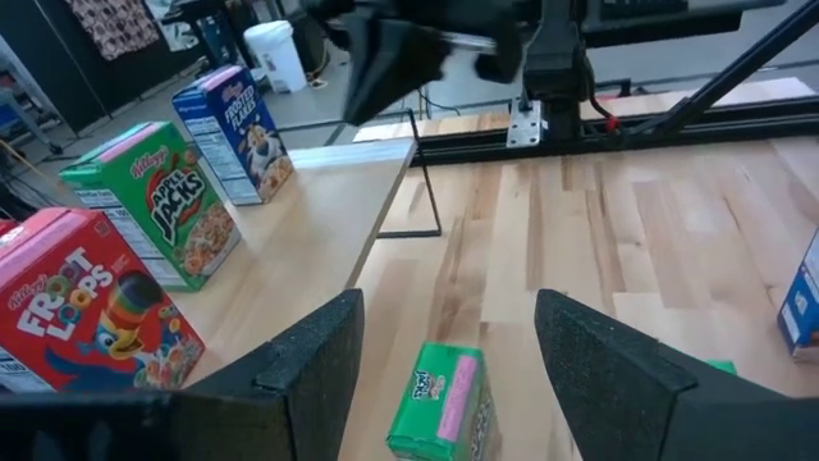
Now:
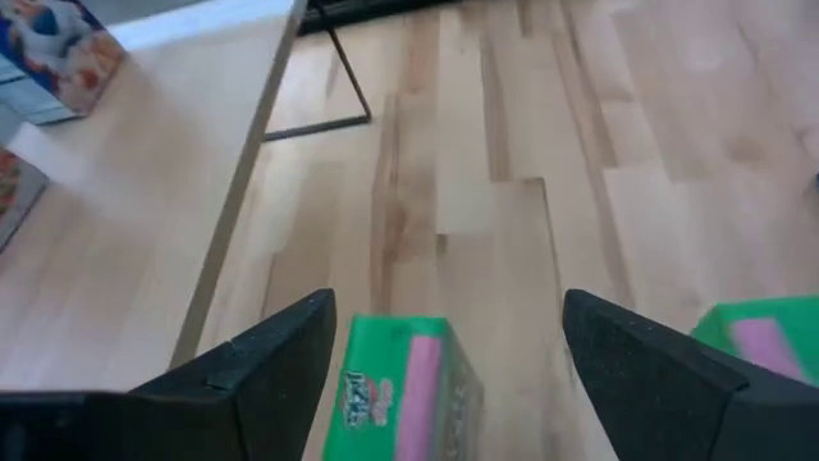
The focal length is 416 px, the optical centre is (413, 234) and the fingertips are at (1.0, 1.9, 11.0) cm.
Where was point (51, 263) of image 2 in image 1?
[241, 286]
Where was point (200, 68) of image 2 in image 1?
[343, 185]
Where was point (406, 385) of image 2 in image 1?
[453, 380]
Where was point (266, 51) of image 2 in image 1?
[389, 176]
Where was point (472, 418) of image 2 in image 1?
[492, 443]
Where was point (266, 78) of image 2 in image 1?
[388, 193]
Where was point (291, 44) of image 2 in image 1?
[405, 172]
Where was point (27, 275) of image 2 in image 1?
[224, 294]
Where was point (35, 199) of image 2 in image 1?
[232, 247]
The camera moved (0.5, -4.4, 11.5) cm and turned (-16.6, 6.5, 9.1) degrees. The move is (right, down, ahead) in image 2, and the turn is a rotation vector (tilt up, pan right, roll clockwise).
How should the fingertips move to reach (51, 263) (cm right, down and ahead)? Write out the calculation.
Match in image 1: (241, 286)
Lens distortion: small
With the camera's turn undone = (241, 286) rotated by (16.6, -6.5, -9.1) degrees = (185, 197)
Parallax in x = 185 − 51 = 134 px
Pixels from centre = 185 − 413 = -228 px
Depth = (focal length × move right − pixels from centre × move ahead) / parallax = (416 × 0.5 − (-228) × 11.5) / 134 = (208 − (-2622)) / 134 = 2830 / 134 = 21.1 cm
Right of the camera ≈ -18.6 cm
Down from the camera ≈ 1.5 cm
From the fingertips = (right, down, depth) − fingertips = (-18.6, 1.5, 21.1) − (1.0, 1.9, 11.0) = (-19.6, -0.4, 10.1) cm
Between the fingers? no
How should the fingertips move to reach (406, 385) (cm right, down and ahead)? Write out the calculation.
Match in image 1: (453, 380)
Lens distortion: small
With the camera's turn undone = (453, 380) rotated by (16.6, -6.5, -9.1) degrees = (417, 250)
Parallax in y = 250 − 385 = -135 px
Pixels from centre = 250 − 234 = 16 px
Depth = (focal length × move down − pixels from centre × move ahead) / parallax = (416 × (-4.4) − 16 × 11.5) / (-135) = (-1830.4 − 184) / (-135) = -2014.4 / (-135) = 14.9 cm
Right of the camera = (x − centre x) × depth / focal length = (406 − 413) × 14.9 / 416 = -0.3 cm
Down from the camera = (y − centre y) × depth / focal length = (385 − 234) × 14.9 / 416 = 5.4 cm
From the fingertips = (right, down, depth) − fingertips = (-0.3, 5.4, 14.9) − (1.0, 1.9, 11.0) = (-1.3, 3.5, 3.9) cm
Between the fingers? no
